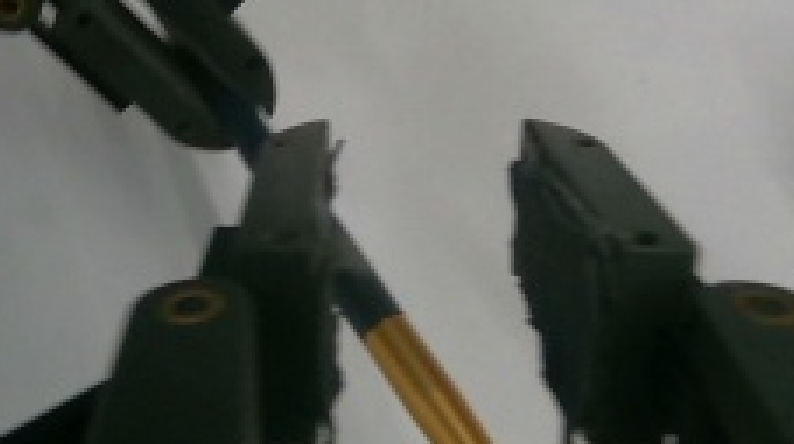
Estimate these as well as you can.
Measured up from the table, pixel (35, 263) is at 0 mm.
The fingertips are 82 mm off the table.
